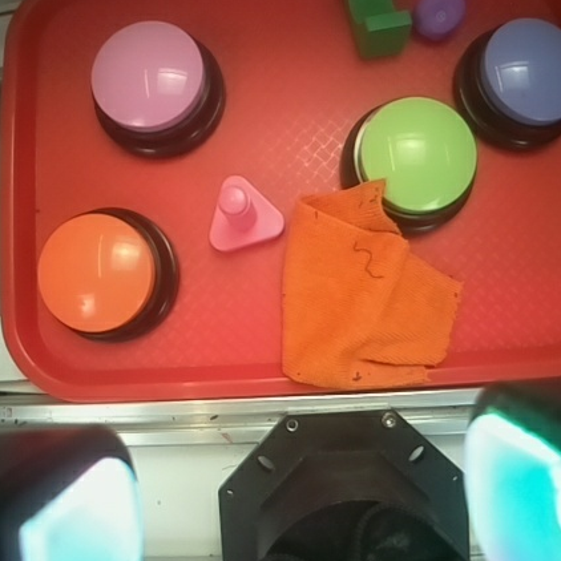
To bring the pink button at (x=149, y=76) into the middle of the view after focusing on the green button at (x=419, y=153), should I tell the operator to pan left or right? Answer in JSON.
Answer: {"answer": "left"}
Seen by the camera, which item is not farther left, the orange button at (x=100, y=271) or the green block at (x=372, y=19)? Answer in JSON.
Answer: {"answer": "the green block"}
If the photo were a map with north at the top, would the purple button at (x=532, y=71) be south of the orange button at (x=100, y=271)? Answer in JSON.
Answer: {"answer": "no"}
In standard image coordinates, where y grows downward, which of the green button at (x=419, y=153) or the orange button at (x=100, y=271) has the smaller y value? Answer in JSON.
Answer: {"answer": "the green button"}
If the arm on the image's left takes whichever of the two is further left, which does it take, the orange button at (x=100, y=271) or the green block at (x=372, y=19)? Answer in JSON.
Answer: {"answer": "the orange button"}
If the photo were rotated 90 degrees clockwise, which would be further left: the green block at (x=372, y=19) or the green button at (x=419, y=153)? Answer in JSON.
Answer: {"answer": "the green button"}
